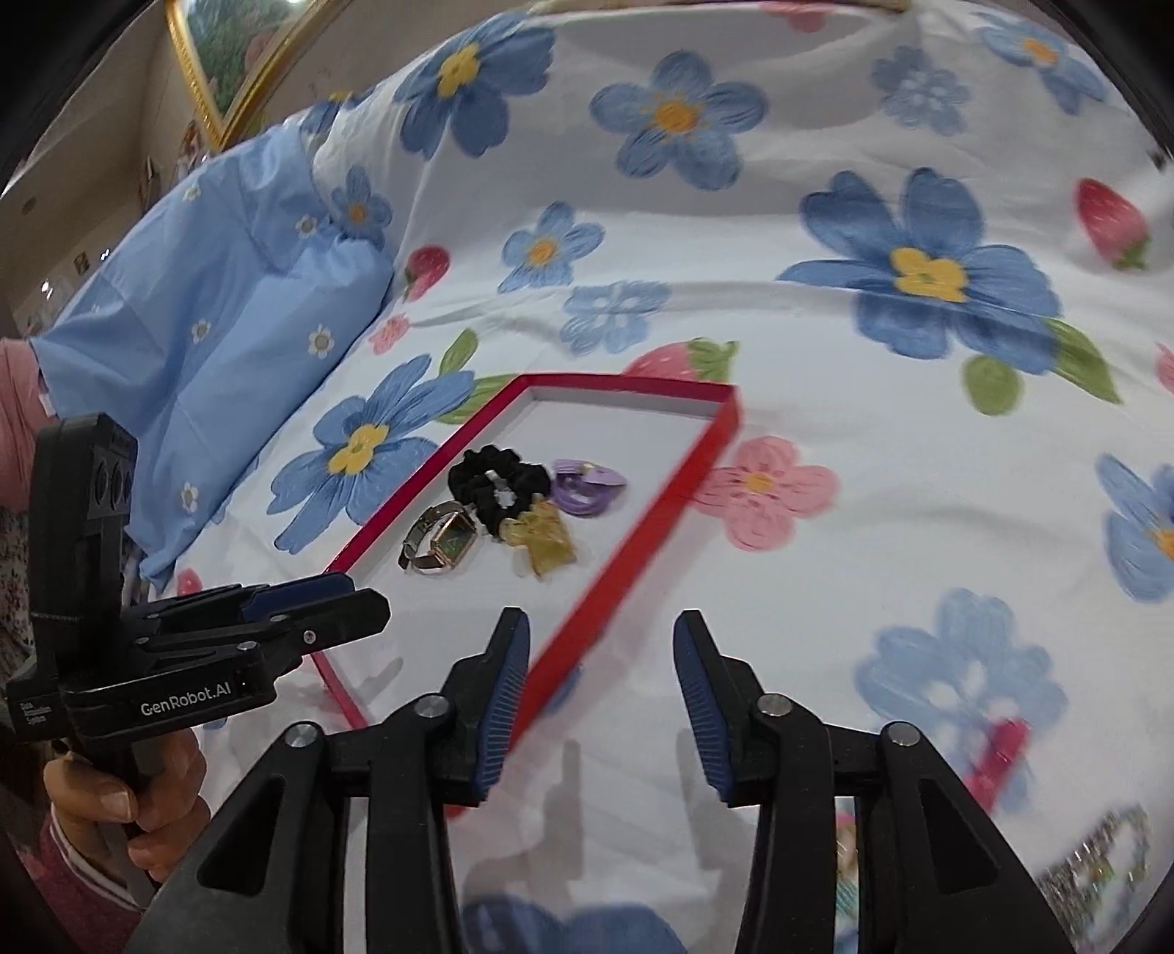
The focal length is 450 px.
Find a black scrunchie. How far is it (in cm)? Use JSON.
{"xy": [470, 488], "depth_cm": 31.3}
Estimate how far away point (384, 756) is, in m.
0.062
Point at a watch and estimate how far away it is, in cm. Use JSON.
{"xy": [454, 528], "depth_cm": 28.9}
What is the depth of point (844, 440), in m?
0.237
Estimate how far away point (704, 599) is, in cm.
21.0
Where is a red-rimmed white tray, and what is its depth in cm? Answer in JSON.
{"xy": [662, 432], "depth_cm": 30.4}
